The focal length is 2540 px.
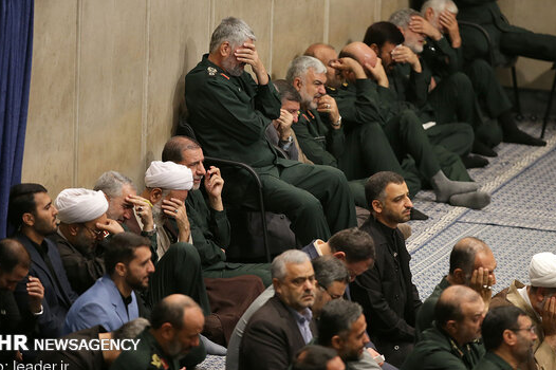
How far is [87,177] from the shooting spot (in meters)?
14.0

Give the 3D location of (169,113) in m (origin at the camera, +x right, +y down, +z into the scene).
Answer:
(-0.66, -0.43, 15.40)

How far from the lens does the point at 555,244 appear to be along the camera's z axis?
16883mm

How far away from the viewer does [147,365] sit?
9.65m

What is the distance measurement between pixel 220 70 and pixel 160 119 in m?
0.51

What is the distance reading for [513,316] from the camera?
33.0 ft

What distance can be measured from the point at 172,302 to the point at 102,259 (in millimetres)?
2625

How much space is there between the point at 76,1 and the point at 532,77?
10448 millimetres

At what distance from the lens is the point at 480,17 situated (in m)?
22.0

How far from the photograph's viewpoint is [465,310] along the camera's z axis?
10489mm

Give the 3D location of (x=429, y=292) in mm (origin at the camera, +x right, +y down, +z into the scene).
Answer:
(896, 634, 14990)

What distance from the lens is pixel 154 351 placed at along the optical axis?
32.0 ft

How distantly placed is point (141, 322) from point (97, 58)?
4198 millimetres

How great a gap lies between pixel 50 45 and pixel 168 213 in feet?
3.53

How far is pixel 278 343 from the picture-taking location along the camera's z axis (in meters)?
10.5

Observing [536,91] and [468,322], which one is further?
[536,91]

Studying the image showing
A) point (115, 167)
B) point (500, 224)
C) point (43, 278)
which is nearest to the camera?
point (43, 278)

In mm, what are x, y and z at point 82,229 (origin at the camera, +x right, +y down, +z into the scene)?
(-959, 221, 12474)

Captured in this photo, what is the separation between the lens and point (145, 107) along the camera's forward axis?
14.9m

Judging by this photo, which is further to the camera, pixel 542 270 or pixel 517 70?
pixel 517 70

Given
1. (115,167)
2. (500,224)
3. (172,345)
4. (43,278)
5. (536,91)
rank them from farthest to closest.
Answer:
(536,91)
(500,224)
(115,167)
(43,278)
(172,345)

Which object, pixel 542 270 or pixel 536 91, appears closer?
pixel 542 270

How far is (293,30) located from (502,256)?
3.09 meters
